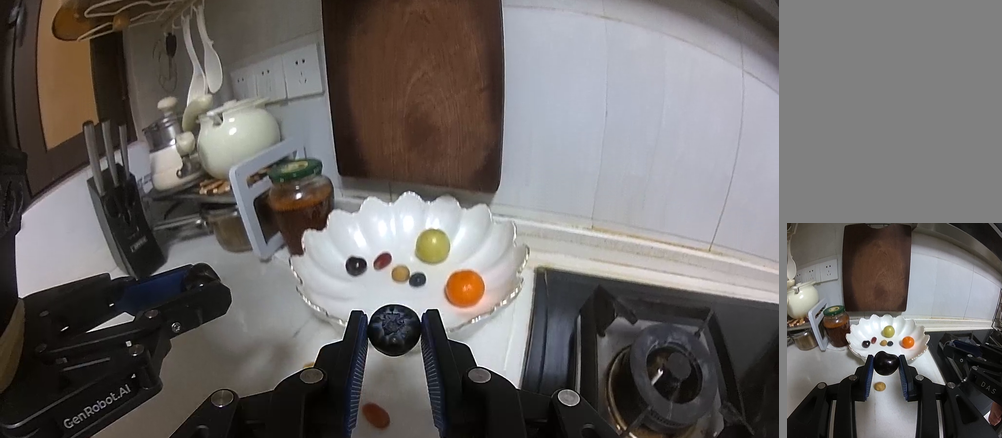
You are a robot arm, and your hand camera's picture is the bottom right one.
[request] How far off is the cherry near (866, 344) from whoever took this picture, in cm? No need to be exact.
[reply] 37 centimetres
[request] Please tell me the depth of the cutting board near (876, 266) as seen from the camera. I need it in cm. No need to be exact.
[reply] 35 centimetres
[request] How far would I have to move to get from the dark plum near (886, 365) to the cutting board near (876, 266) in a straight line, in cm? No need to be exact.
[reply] 37 centimetres
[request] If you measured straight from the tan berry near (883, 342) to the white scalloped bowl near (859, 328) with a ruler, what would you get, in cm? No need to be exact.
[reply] 11 centimetres
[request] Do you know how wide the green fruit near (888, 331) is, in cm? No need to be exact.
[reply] 5 centimetres
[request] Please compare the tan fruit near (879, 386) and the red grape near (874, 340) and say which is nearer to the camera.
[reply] the tan fruit
